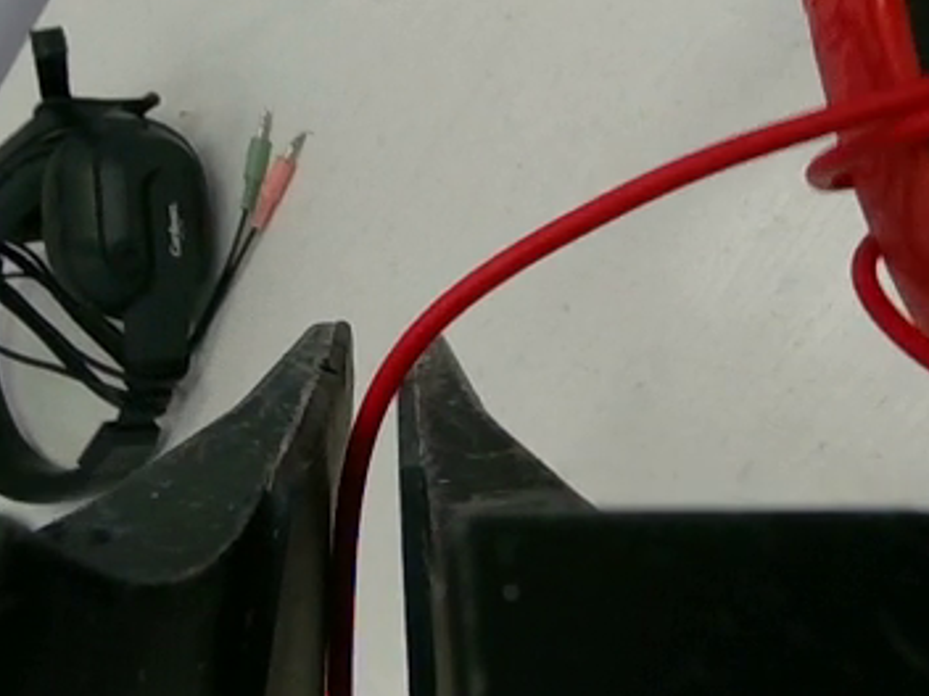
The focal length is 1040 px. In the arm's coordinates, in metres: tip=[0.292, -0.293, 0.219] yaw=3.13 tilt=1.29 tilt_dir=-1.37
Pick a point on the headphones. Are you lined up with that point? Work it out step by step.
Headphones: pixel (93, 180)
Going straight down, the gripper lands at: (799, 479)
Gap right in the picture ≈ -0.255 m
Gap up in the picture ≈ 0.132 m
Picture right, in the arm's axes = (cos(yaw), sin(yaw)) = (cos(3.13), sin(3.13)) = (-1.000, 0.012)
Picture up, in the arm's axes = (-sin(yaw), cos(yaw)) = (-0.012, -1.000)
Move = gap right × picture right + gap up × picture up = -0.255 × (-1.000, 0.012) + 0.132 × (-0.012, -1.000) = (0.253, -0.135) m
New position = tip + move = (0.292, -0.293) + (0.253, -0.135) = (0.545, -0.428) m
Distance to move = √(0.253² + (-0.135)²) = 0.287 m
Lined up (within 0.02 m)? 0.287 ≥ 0.02, so no
